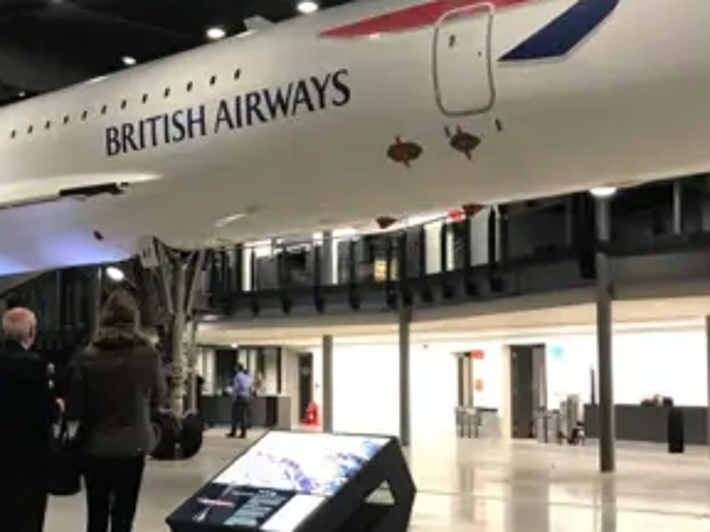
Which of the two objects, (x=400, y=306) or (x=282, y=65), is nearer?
(x=282, y=65)

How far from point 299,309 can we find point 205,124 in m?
14.5

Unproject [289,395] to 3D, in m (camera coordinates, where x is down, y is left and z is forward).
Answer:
(3.87, 1.97, 36.89)

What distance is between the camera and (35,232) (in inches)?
534

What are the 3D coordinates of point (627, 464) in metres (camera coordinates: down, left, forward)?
(2.93, -3.95, 18.84)

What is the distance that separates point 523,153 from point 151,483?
18.4 ft

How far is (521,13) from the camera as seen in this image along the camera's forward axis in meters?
9.51

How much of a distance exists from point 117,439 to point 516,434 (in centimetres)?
2476

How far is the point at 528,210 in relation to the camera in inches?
854

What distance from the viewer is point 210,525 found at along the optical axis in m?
6.00

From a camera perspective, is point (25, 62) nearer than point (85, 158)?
No

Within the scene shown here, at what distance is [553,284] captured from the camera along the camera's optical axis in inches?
754

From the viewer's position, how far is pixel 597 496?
13125mm

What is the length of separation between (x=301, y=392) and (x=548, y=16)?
1117 inches

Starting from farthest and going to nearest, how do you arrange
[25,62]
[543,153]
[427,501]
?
[25,62] > [427,501] > [543,153]

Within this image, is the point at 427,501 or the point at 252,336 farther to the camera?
the point at 252,336

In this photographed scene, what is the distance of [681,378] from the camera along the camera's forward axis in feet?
85.2

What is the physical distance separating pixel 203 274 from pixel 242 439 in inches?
450

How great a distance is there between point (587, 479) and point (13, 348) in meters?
10.7

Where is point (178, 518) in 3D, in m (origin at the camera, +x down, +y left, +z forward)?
(1.28, 0.89, 6.14)

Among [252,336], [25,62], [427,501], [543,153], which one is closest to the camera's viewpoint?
[543,153]

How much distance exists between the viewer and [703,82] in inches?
342

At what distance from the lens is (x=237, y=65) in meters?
11.3
